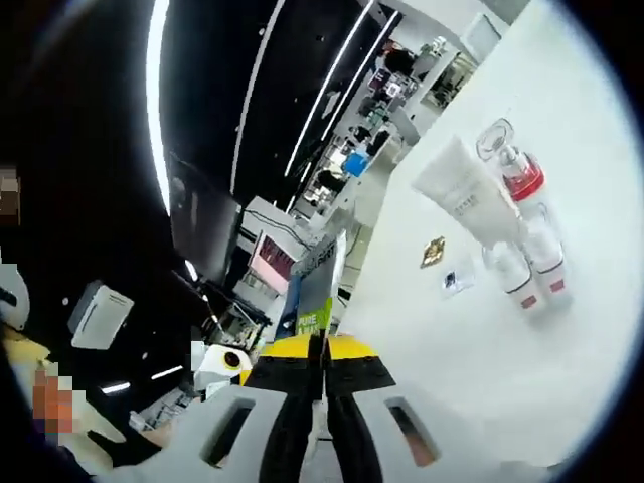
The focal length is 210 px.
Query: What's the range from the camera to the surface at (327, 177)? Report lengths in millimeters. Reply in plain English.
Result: From the lens, the surface at (327, 177) is about 4619 millimeters away.
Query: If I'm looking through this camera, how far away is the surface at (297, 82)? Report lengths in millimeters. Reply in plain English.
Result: The estimated depth of the surface at (297, 82) from the camera is 3198 millimeters.
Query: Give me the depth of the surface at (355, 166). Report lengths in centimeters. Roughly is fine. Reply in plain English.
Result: Along the camera's viewing axis, the surface at (355, 166) is 280 centimeters out.
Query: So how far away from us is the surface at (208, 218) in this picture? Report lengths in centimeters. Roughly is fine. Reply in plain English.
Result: In camera coordinates, the surface at (208, 218) has a depth of 68 centimeters.
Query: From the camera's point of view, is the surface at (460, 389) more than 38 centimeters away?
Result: no
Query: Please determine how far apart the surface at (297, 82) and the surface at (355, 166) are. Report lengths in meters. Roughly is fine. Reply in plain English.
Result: The surface at (355, 166) lies at a distance from the surface at (297, 82) of about 2.24 meters.
